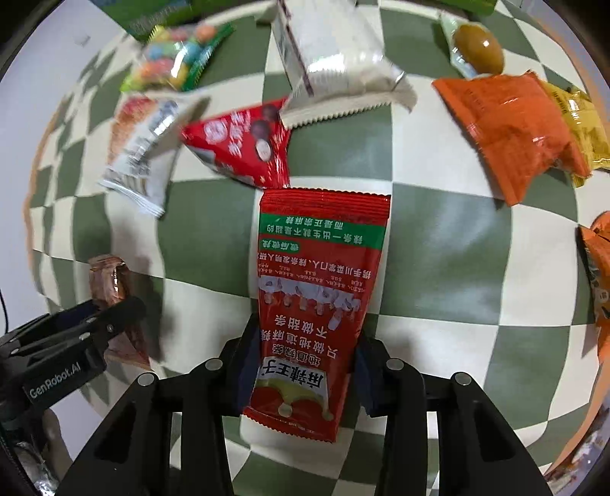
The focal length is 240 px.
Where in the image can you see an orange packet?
(514,133)

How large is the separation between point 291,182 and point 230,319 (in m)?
0.088

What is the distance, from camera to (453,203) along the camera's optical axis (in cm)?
10.4

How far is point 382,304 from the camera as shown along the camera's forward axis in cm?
11.5

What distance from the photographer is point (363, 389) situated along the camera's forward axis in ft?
0.246

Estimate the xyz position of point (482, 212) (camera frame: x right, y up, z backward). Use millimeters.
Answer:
(98, 25, -100)

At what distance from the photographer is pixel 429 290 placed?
0.109m

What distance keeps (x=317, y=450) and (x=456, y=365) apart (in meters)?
0.109

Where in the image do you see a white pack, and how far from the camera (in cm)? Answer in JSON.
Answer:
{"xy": [336, 57], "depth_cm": 10.0}

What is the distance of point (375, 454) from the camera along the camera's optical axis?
0.117 metres

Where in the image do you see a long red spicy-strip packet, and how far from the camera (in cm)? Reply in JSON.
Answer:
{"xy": [320, 286], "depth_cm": 9.1}

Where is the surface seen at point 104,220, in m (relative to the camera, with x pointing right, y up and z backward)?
(-0.194, 0.038, -0.167)

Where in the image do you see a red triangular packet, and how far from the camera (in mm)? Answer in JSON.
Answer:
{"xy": [244, 145], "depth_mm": 119}

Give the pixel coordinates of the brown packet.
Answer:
[111, 282]

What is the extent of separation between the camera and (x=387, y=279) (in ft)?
0.375

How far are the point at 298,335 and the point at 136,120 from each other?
21.0 centimetres

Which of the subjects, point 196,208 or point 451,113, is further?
point 196,208

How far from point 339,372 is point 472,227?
0.100m

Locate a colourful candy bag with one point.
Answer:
(175, 61)

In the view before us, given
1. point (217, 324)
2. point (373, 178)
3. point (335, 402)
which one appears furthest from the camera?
point (217, 324)

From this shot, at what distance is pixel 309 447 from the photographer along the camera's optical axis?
0.415 ft

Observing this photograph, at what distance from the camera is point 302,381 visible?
95mm

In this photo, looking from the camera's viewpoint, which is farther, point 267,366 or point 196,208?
point 196,208
